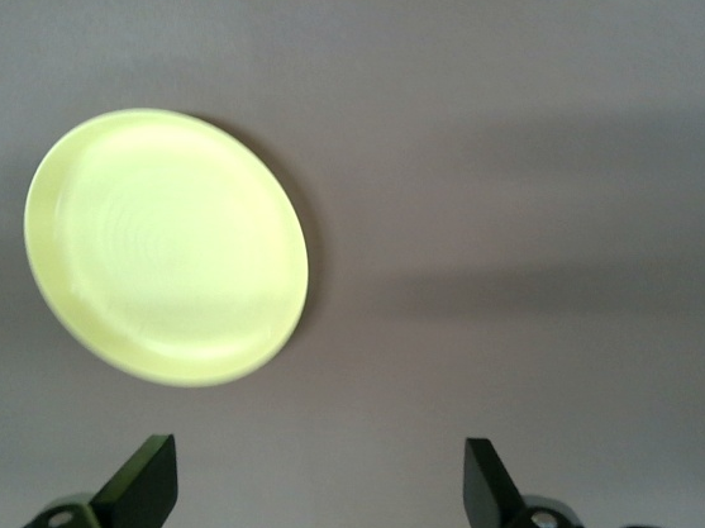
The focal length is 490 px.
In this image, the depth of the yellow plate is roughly 32.6 cm.
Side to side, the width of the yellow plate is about 19.1 cm.
